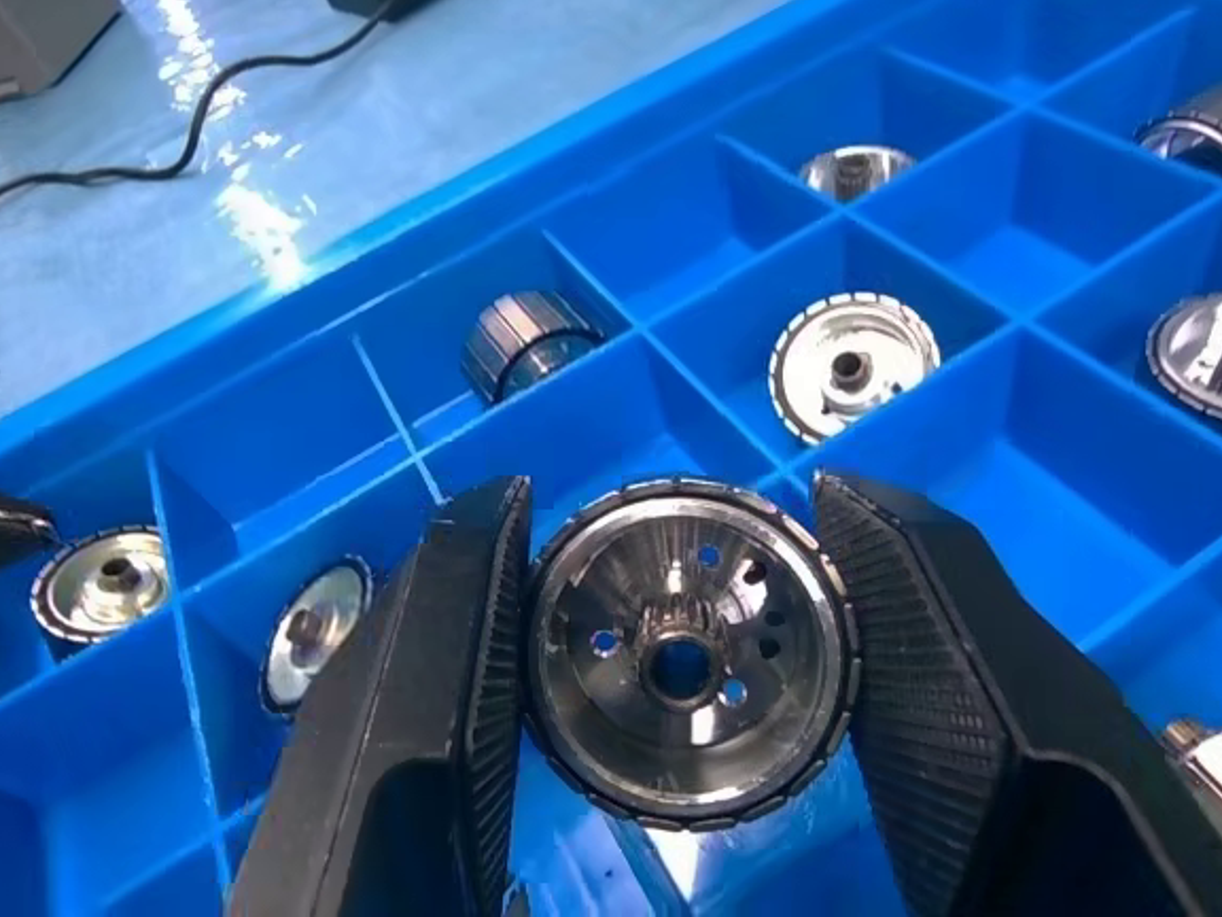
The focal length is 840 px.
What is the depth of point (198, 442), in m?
0.20
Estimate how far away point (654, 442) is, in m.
0.20
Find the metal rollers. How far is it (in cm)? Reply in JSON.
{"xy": [688, 656], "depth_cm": 8.4}
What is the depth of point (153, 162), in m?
0.40
